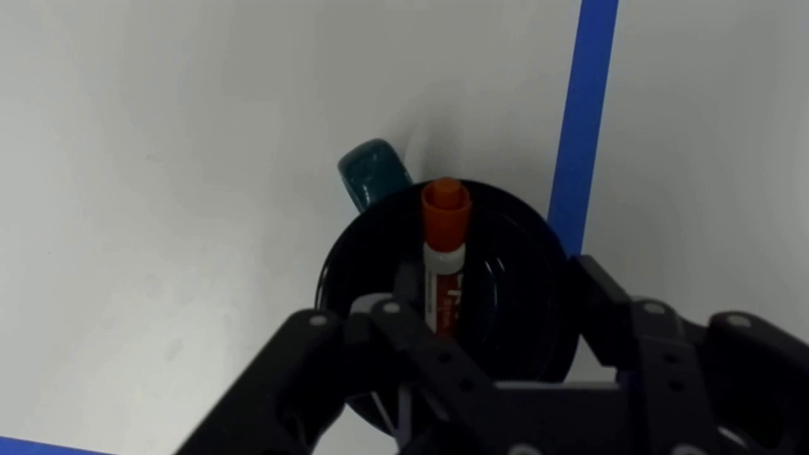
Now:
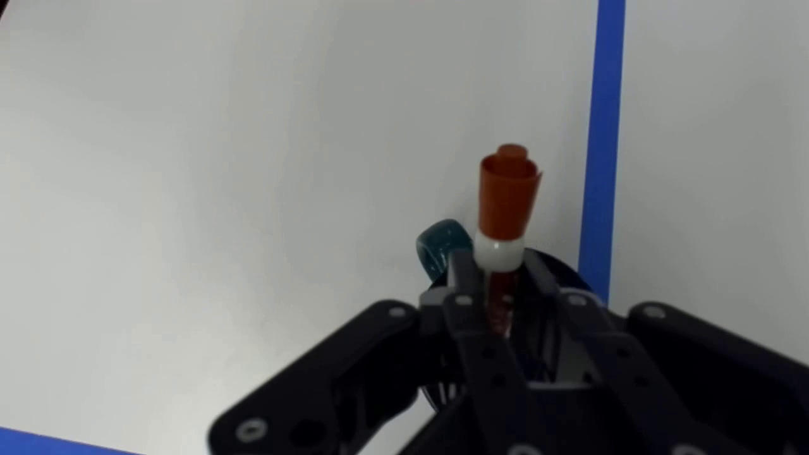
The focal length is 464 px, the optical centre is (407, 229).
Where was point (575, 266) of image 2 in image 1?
[545, 212]
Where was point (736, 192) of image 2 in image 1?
[744, 125]
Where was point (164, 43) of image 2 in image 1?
out of view
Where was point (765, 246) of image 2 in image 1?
[769, 192]
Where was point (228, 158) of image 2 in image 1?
[98, 54]
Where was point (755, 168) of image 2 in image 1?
[771, 96]
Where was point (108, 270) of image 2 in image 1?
out of view
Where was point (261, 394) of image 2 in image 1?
on the gripper
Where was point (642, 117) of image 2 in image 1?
[644, 23]
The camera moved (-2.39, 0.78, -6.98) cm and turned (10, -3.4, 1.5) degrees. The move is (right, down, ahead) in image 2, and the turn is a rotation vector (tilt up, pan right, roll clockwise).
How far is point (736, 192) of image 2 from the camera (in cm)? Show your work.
Match in image 1: (744, 125)
Lens distortion: small
Without the rotation = (744, 125) rotated by (-10, 3.4, -1.5) degrees = (777, 196)
Disparity in x = 777 - 736 = 41 px
Pixels from centre = 777 - 407 = 370 px
Depth = (focal length * move right - pixels from centre * move ahead) / disparity = (464 * (-2.39) - 370 * (-6.98)) / 41 = (-1108.96 - (-2582.6)) / 41 = 1473.64 / 41 = 35.9 cm
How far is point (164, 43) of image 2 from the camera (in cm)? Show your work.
Match in image 1: out of view, so can't triangulate
Depth: about 38.5 cm
